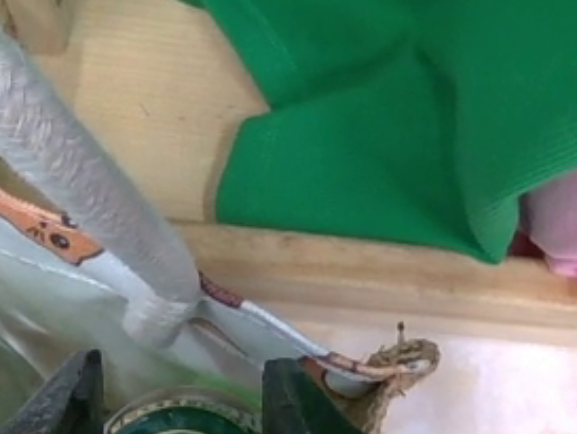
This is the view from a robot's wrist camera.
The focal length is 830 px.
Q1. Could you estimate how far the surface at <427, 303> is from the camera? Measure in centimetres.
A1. 26.7 cm

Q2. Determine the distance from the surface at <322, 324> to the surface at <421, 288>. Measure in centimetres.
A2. 5.1 cm

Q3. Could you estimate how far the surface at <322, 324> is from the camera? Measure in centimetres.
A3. 29.8 cm

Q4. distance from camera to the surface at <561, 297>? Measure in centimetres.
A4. 26.1 cm

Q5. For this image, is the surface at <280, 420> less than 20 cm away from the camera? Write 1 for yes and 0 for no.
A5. 1

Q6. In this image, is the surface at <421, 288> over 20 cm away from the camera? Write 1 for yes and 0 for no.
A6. 1

